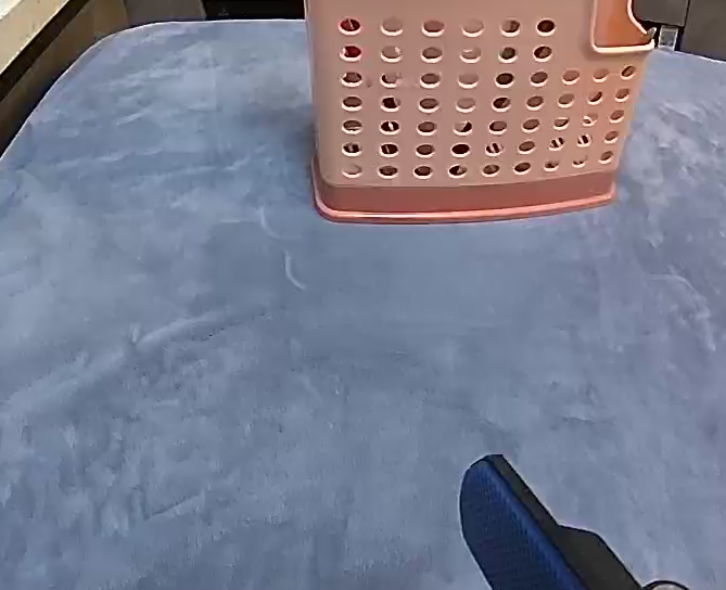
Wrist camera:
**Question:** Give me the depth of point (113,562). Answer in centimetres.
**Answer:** The camera is 23.8 cm from point (113,562).

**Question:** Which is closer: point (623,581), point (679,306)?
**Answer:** Point (623,581) is the nearer one.

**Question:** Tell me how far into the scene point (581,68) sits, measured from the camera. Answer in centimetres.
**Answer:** That's 31.7 cm.

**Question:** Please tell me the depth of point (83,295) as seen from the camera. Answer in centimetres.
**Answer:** 32.9 cm, roughly.

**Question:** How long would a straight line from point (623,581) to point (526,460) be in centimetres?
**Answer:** Estimated: 20.7 cm.

